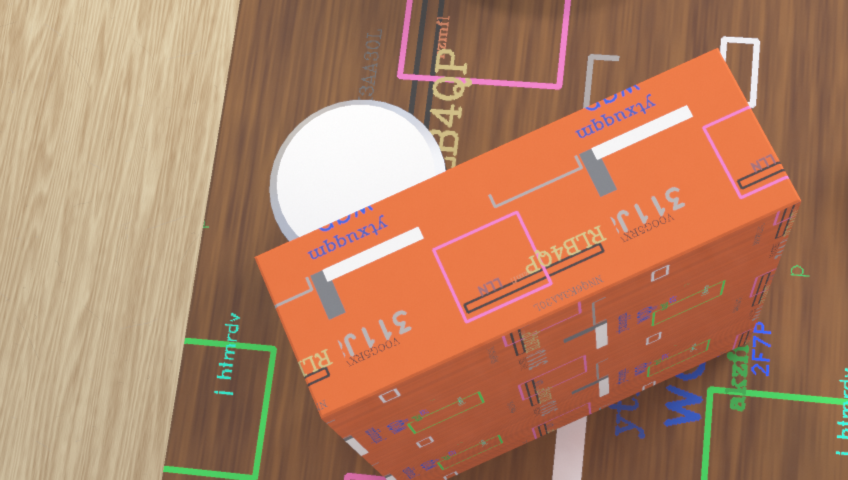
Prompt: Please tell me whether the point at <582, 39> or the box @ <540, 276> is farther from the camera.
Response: The point at <582, 39>.

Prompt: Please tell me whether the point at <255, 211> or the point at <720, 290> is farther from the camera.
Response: The point at <255, 211>.

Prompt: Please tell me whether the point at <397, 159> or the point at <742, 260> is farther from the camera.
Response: The point at <397, 159>.

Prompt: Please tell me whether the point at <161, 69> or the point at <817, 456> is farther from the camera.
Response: The point at <161, 69>.

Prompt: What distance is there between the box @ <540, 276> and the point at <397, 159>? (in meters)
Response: 0.144 metres.

